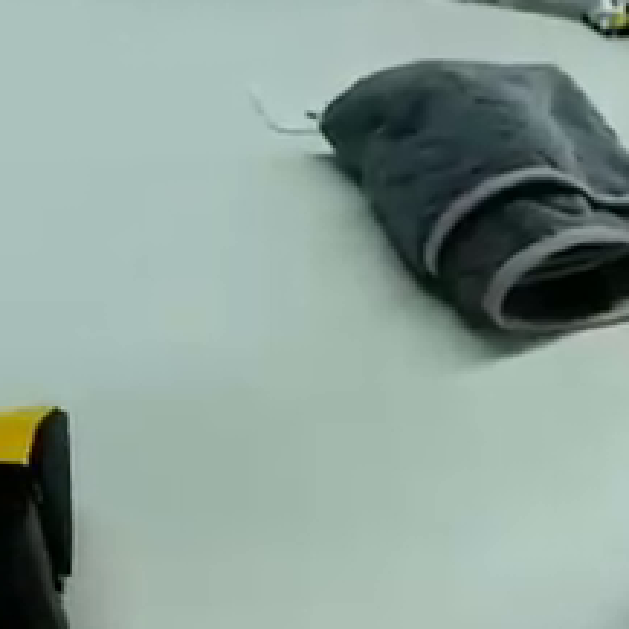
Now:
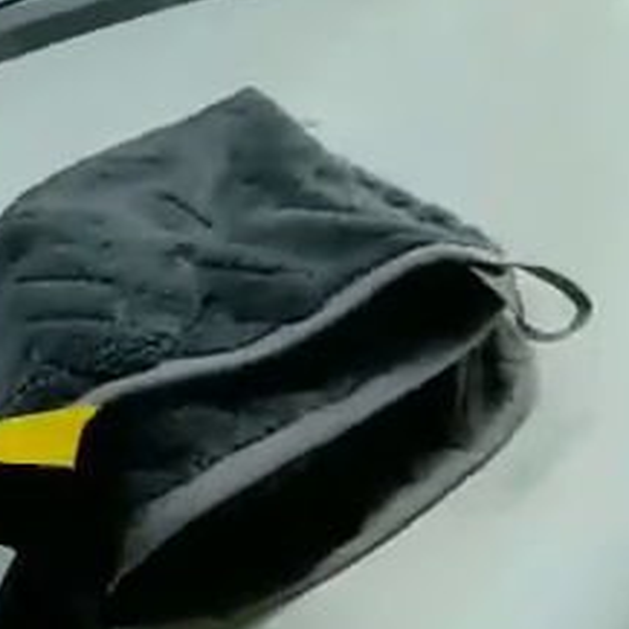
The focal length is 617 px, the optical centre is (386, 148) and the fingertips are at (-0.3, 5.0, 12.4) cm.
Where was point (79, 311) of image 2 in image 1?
[509, 136]
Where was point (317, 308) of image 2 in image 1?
[622, 194]
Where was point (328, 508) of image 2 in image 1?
[594, 290]
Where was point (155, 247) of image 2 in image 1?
[548, 125]
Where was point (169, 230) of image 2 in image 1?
[548, 120]
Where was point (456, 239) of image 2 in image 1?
out of view
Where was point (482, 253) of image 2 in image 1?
out of view
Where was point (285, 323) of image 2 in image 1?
[609, 192]
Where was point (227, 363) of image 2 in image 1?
[594, 183]
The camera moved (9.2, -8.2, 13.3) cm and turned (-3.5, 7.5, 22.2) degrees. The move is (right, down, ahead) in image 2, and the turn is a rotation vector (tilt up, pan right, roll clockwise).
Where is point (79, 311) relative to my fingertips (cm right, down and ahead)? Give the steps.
Match in image 1: (509, 136)
Lens distortion: too large to triangulate
Depth by eye ≈ 13.8 cm
Right of the camera ≈ -7.8 cm
Down from the camera ≈ 4.1 cm
Offset = (right, down, depth) - fingertips = (-7.8, 4.1, 13.8) - (-0.3, 5.0, 12.4) = (-7.5, -0.9, 1.4) cm
Between the fingers? no
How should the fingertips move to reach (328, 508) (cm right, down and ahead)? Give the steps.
Match in image 1: (594, 290)
Lens distortion: too large to triangulate
Depth by eye ≈ 14.8 cm
Right of the camera ≈ -1.6 cm
Down from the camera ≈ 9.9 cm
Offset = (right, down, depth) - fingertips = (-1.6, 9.9, 14.8) - (-0.3, 5.0, 12.4) = (-1.3, 4.9, 2.4) cm
Between the fingers? no
